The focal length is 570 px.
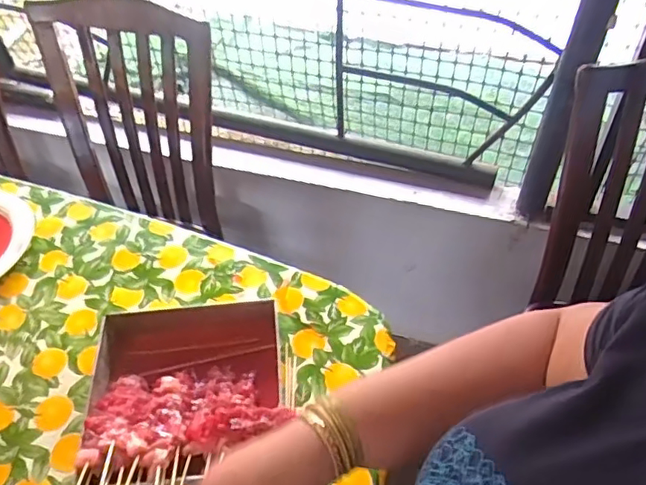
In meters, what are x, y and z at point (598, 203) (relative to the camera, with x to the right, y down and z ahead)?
(0.536, -0.075, 1.113)

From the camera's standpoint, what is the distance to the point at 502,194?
4.022 ft

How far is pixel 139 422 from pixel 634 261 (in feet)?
3.183

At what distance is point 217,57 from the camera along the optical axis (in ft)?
4.262

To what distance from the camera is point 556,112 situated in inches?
41.78

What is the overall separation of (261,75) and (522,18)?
0.565 metres

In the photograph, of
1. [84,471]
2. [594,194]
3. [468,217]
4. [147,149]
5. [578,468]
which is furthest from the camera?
[147,149]

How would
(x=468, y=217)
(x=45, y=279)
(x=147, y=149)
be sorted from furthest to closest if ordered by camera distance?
(x=147, y=149) → (x=468, y=217) → (x=45, y=279)

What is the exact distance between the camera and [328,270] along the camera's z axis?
4.718ft

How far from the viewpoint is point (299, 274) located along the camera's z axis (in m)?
0.869

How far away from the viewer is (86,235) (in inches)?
37.03

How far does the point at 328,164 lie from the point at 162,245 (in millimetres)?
531

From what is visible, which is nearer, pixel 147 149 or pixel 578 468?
pixel 578 468

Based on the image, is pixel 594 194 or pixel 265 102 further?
pixel 265 102

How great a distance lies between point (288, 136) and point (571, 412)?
113.7cm

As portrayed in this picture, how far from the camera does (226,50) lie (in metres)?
1.277

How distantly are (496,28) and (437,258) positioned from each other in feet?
1.713

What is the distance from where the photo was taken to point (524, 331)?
456 mm

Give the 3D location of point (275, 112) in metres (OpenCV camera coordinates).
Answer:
(-0.110, -0.301, 1.325)

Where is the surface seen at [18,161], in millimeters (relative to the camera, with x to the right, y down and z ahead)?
(-798, -213, 1505)

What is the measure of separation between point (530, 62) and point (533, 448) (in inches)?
37.95

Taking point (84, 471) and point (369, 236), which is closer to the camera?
point (84, 471)

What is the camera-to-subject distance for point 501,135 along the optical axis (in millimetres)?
1177
